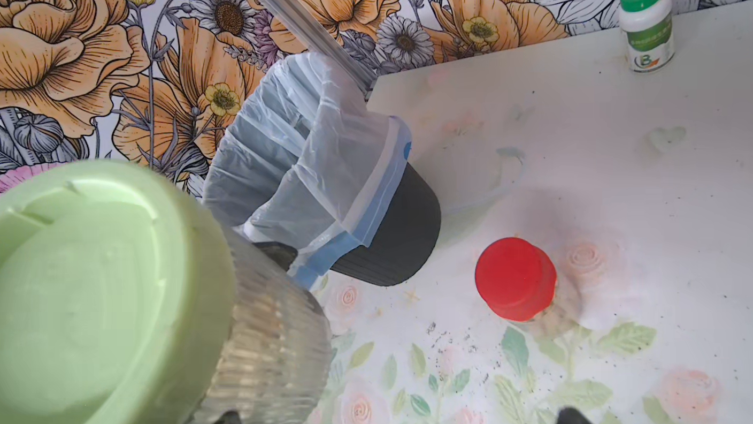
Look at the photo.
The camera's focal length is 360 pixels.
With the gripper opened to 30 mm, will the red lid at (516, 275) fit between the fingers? nope
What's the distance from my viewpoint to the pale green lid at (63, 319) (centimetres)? 9.2 cm
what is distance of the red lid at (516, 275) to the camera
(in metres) 0.325 m
